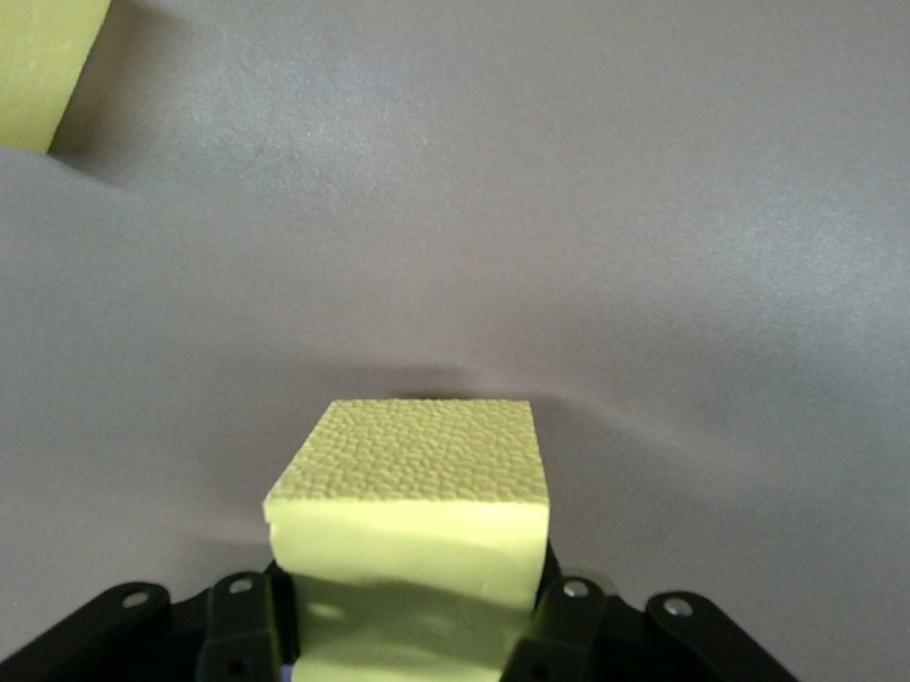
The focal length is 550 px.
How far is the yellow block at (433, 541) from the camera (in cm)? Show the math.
Physical size ≈ 5.9 cm
Edge pixels: (272, 541), (545, 541)
Apparent size = 545 - 272 = 273 px
Depth = focal length × physical size / apparent size = 550 × 5.9 / 273 = 11.9 cm
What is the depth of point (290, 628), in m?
0.13
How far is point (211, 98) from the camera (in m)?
0.19
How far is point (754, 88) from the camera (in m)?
0.18
